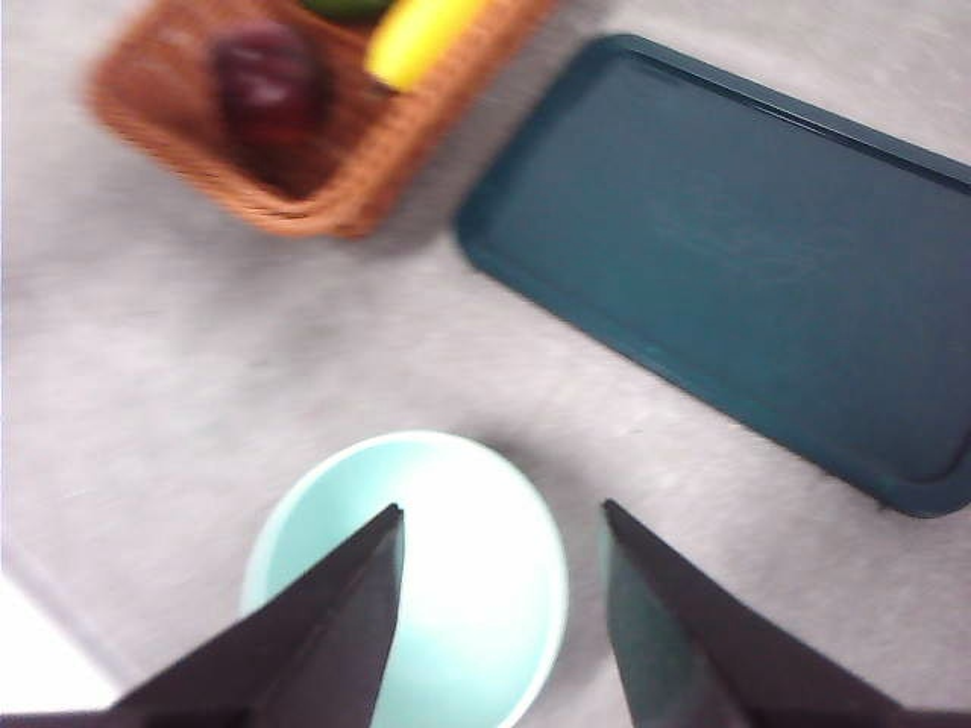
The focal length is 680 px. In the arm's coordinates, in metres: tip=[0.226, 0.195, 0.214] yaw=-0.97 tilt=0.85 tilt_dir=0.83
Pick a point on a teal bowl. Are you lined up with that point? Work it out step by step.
Teal bowl: at (457, 561)
Where the gripper would land if it went straight down: (606, 621)
Offset right in the image ≈ -0.064 m
Offset up in the image ≈ 0.026 m
Image right, in the arm's axes = (cos(yaw), sin(yaw)) = (cos(-0.97), sin(-0.97)) = (0.565, -0.825)
Image up, in the arm's axes = (-sin(yaw), cos(yaw)) = (0.825, 0.565)
Move = offset right × image right + offset up × image up = -0.064 × (0.565, -0.825) + 0.026 × (0.825, 0.565) = (-0.015, 0.067) m
New position = tip + move = (0.226, 0.195) + (-0.015, 0.067) = (0.211, 0.262) m
Length of the move = √((-0.015)² + 0.067²) = 0.069 m
Lined up (within 0.02 m)? 0.069 ≥ 0.02, so no
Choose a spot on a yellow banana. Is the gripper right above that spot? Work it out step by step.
Yellow banana: at (422, 32)
Where the gripper would land if it went straight down: (606, 621)
Offset right in the image ≈ -0.069 m
Offset up in the image ≈ 0.278 m
Image right, in the arm's axes = (cos(yaw), sin(yaw)) = (cos(-0.97), sin(-0.97)) = (0.565, -0.825)
Image up, in the arm's axes = (-sin(yaw), cos(yaw)) = (0.825, 0.565)
Move = offset right × image right + offset up × image up = -0.069 × (0.565, -0.825) + 0.278 × (0.825, 0.565) = (0.190, 0.214) m
New position = tip + move = (0.226, 0.195) + (0.190, 0.214) = (0.416, 0.409) m
Length of the move = √(0.190² + 0.214²) = 0.286 m
Lined up (within 0.02 m)? 0.286 ≥ 0.02, so no
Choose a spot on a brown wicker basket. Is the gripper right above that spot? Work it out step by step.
Brown wicker basket: at (167, 143)
Where the gripper would land if it went straight down: (606, 621)
Offset right in the image ≈ -0.197 m
Offset up in the image ≈ 0.221 m
Image right, in the arm's axes = (cos(yaw), sin(yaw)) = (cos(-0.97), sin(-0.97)) = (0.565, -0.825)
Image up, in the arm's axes = (-sin(yaw), cos(yaw)) = (0.825, 0.565)
Move = offset right × image right + offset up × image up = -0.197 × (0.565, -0.825) + 0.221 × (0.825, 0.565) = (0.071, 0.287) m
New position = tip + move = (0.226, 0.195) + (0.071, 0.287) = (0.297, 0.482) m
Length of the move = √(0.071² + 0.287²) = 0.296 m
Lined up (within 0.02 m)? 0.296 ≥ 0.02, so no
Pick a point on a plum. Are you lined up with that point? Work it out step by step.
Plum: at (270, 84)
Where the gripper would land if it went straight down: (606, 621)
Offset right in the image ≈ -0.146 m
Offset up in the image ≈ 0.252 m
Image right, in the arm's axes = (cos(yaw), sin(yaw)) = (cos(-0.97), sin(-0.97)) = (0.565, -0.825)
Image up, in the arm's axes = (-sin(yaw), cos(yaw)) = (0.825, 0.565)
Move = offset right × image right + offset up × image up = -0.146 × (0.565, -0.825) + 0.252 × (0.825, 0.565) = (0.125, 0.263) m
New position = tip + move = (0.226, 0.195) + (0.125, 0.263) = (0.351, 0.458) m
Length of the move = √(0.125² + 0.263²) = 0.291 m
Lined up (within 0.02 m)? 0.291 ≥ 0.02, so no
